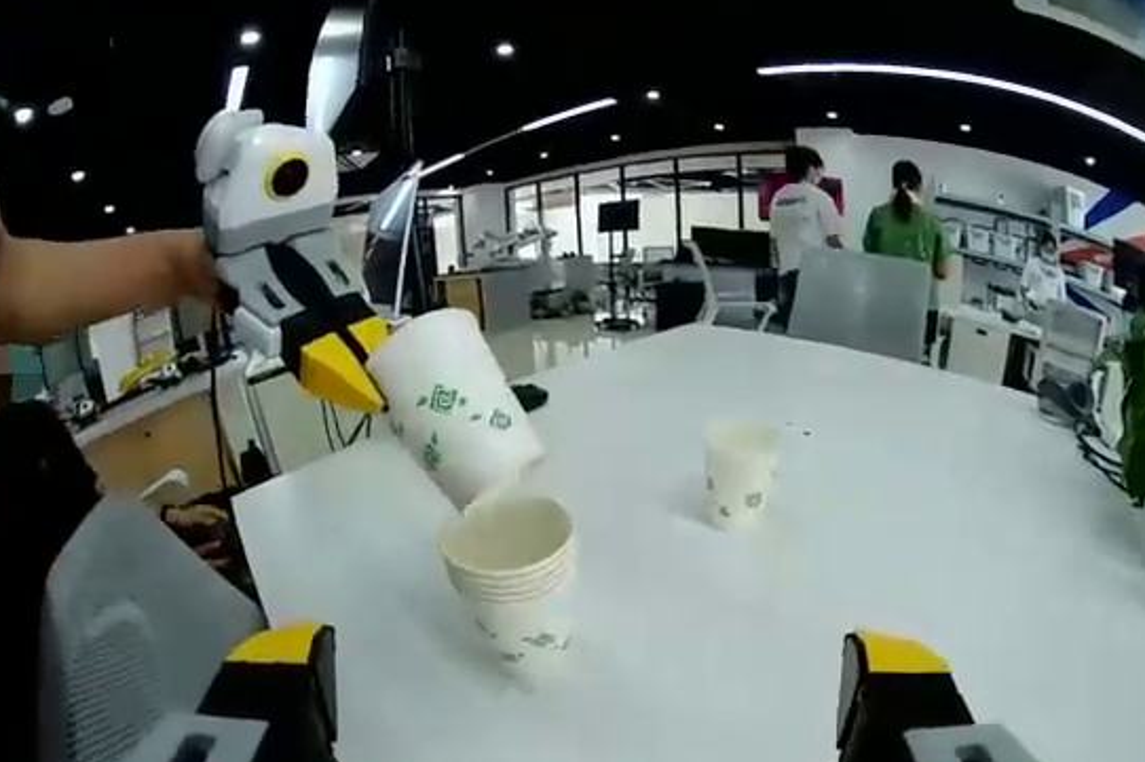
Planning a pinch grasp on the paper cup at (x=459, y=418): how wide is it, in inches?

about 2.3 inches

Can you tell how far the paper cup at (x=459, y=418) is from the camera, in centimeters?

about 19.3 centimeters

